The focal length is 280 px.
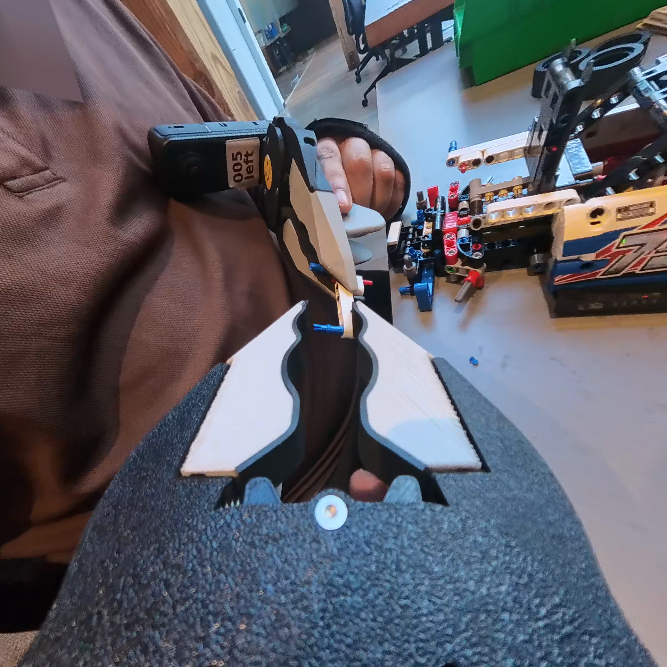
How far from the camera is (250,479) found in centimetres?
6.3

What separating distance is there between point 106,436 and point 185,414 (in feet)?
0.451

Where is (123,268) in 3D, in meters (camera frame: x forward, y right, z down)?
(0.184, -0.138, -0.043)

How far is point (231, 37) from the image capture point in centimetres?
344.4

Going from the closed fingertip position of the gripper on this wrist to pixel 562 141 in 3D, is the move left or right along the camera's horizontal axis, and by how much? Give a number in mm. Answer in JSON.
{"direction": "right", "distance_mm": 107}

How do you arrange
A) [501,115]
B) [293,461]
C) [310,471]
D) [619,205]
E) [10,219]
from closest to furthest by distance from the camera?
[293,461] → [619,205] → [10,219] → [310,471] → [501,115]

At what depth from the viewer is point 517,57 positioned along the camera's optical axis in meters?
0.339

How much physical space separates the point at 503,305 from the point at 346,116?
350.9 cm

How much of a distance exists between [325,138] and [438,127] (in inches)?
8.42

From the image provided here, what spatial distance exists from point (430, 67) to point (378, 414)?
2.162ft

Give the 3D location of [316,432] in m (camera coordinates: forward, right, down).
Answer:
(0.234, -0.014, 0.083)

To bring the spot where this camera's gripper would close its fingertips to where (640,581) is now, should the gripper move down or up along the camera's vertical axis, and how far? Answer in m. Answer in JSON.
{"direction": "down", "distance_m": 0.097}

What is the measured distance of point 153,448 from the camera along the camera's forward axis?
0.220 feet

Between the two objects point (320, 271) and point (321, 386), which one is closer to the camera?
point (320, 271)

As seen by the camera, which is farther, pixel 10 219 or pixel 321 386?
pixel 321 386

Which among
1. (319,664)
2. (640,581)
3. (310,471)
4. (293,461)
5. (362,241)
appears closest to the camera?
(319,664)

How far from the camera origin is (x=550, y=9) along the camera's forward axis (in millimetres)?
301

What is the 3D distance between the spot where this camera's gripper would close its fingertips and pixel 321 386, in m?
0.104

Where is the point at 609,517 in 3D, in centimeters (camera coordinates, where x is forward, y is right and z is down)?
(10.5, 10.3, 6.9)

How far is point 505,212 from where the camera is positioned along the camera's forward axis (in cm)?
14.8

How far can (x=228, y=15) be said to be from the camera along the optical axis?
136.85 inches

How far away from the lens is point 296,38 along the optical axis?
4.875m

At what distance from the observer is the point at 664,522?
0.324 ft

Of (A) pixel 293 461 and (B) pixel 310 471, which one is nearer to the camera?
(A) pixel 293 461

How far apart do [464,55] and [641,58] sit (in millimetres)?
182

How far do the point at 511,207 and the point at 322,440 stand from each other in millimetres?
209

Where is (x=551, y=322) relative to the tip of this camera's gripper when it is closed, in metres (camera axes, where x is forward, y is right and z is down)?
(0.002, 0.121, 0.008)
